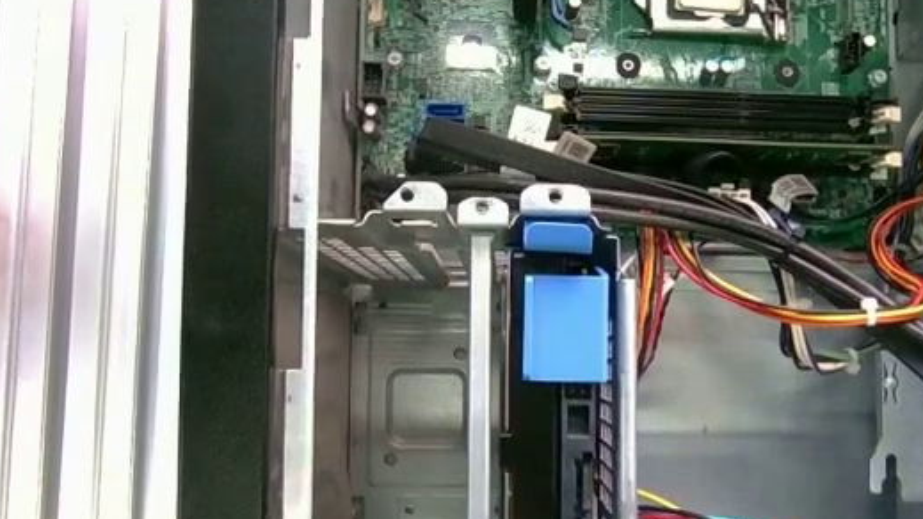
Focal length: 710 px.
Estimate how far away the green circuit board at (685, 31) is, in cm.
32.9
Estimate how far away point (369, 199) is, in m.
0.300
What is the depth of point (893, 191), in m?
0.310
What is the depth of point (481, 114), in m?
0.313
